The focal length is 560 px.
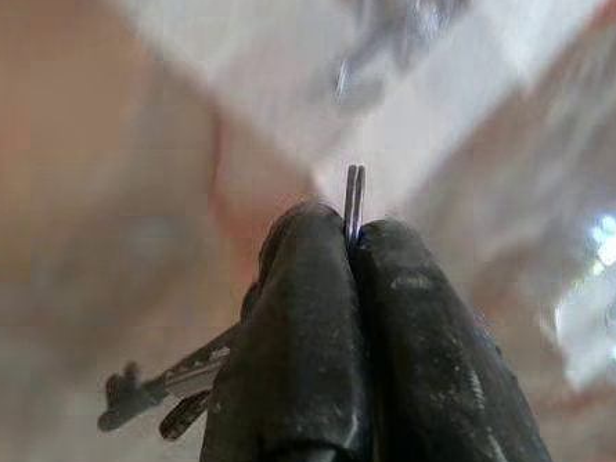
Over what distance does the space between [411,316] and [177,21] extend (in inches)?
2.99

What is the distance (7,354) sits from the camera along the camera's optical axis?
137 mm

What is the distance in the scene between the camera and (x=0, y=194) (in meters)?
0.114

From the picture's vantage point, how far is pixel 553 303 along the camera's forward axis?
0.230 m

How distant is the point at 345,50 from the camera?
0.126m

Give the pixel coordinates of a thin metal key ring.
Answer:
(353, 204)

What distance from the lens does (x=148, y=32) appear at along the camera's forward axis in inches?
4.21

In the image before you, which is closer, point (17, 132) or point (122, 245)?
point (17, 132)

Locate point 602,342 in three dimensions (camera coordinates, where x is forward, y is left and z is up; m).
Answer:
(0.272, -0.141, -0.053)

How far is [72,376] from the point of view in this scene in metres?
0.150

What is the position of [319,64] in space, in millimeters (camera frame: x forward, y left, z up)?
(126, -2, 38)

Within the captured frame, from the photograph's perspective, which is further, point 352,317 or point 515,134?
point 515,134

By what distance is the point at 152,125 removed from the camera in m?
0.118

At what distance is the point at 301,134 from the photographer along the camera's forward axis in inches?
5.31

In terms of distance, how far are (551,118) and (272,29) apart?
0.095 m

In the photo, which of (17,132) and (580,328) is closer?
(17,132)

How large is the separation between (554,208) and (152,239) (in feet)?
0.445

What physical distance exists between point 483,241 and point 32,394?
0.471 ft
